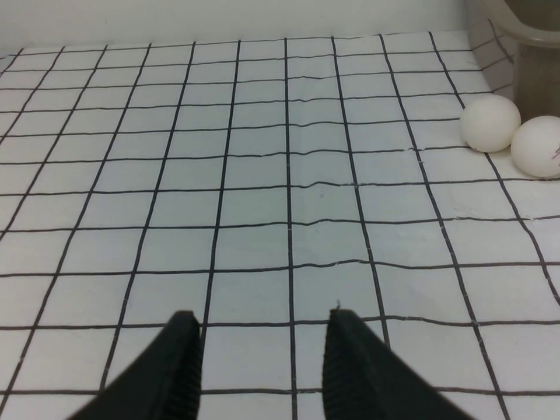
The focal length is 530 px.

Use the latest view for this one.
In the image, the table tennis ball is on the right.
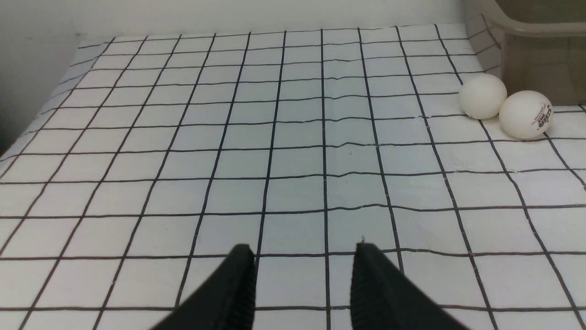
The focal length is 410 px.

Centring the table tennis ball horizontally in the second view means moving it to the left.
